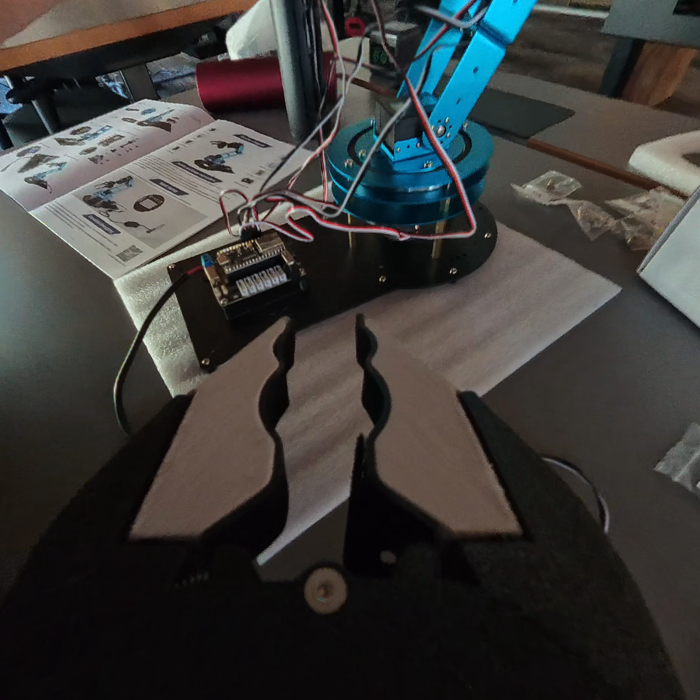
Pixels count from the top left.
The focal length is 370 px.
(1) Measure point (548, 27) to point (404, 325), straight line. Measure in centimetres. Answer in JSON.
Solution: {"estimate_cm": 415.1}
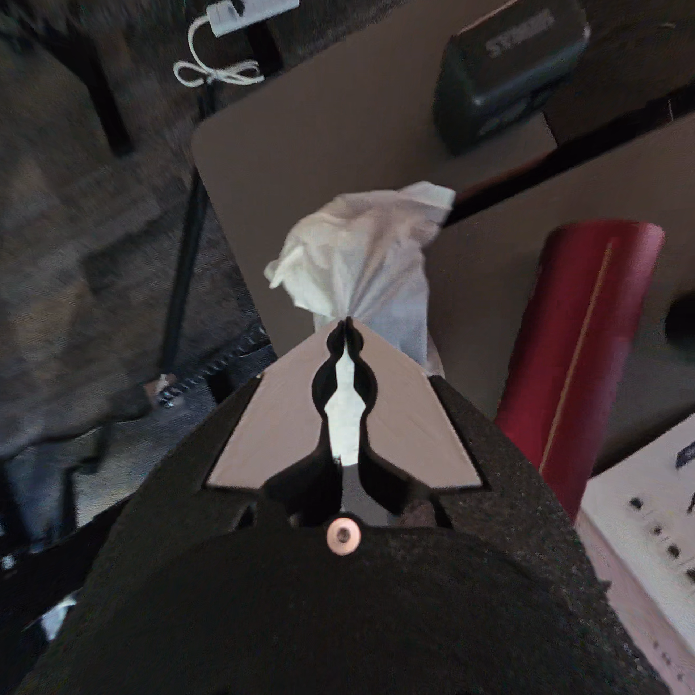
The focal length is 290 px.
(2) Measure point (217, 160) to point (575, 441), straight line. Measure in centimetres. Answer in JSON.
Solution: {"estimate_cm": 34.6}
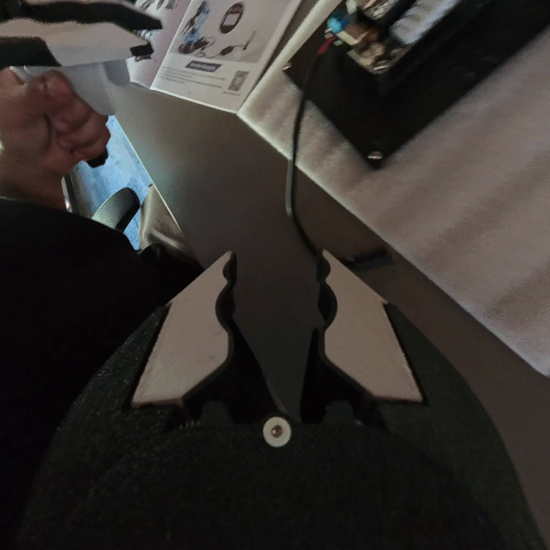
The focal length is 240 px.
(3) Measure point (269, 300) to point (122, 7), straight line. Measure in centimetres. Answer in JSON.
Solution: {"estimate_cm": 24.7}
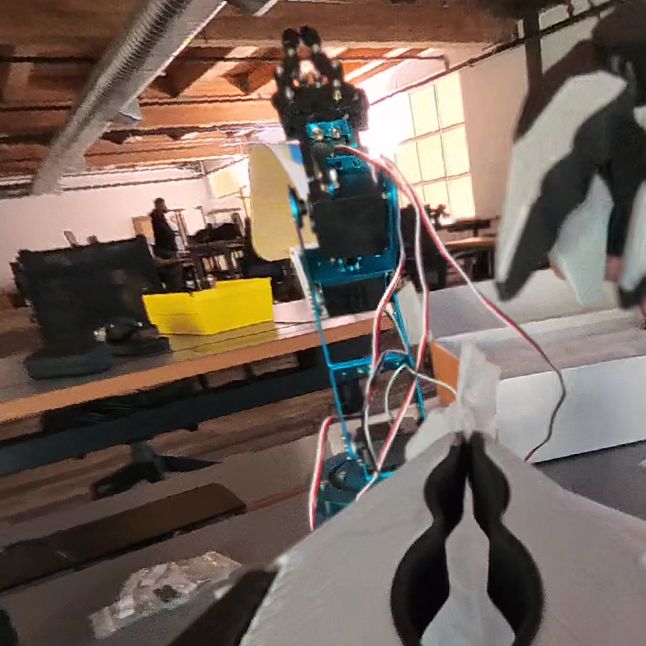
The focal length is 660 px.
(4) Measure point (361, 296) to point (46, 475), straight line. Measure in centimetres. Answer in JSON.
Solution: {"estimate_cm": 358.0}
